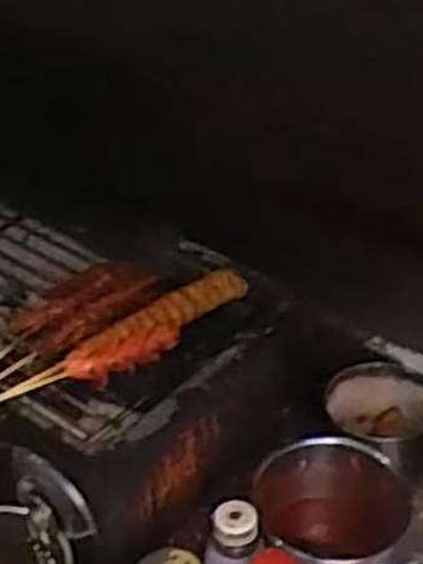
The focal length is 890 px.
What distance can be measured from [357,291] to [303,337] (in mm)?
99

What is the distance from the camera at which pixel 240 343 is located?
82.1 centimetres

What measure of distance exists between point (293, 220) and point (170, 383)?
0.28m

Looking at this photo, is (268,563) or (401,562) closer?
(268,563)

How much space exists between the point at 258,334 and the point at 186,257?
164mm

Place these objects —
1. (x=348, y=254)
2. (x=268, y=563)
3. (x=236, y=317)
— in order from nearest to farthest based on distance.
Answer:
(x=268, y=563) < (x=236, y=317) < (x=348, y=254)

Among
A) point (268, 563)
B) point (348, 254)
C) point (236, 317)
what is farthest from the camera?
point (348, 254)

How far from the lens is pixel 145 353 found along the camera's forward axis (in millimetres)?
781

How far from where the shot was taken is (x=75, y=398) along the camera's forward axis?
0.77 meters

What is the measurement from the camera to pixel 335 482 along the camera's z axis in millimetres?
945

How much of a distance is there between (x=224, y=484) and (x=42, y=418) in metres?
0.25

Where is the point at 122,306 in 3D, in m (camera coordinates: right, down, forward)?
(-0.083, 0.023, 0.827)

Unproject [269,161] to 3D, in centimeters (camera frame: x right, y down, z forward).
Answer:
(5.7, -11.8, 89.2)

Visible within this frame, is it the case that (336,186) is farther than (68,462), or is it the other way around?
(336,186)

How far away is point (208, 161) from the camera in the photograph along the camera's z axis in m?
0.93

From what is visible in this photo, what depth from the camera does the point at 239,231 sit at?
1.03 m

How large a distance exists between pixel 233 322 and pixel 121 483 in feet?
0.63

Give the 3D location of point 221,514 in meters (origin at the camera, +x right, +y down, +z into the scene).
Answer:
(0.010, 0.216, 0.813)

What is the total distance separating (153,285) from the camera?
2.793 ft

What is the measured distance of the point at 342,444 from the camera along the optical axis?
92.1 cm

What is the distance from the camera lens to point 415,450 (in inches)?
44.80

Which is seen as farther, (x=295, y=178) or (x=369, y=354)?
(x=369, y=354)

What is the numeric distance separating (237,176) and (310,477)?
0.33m
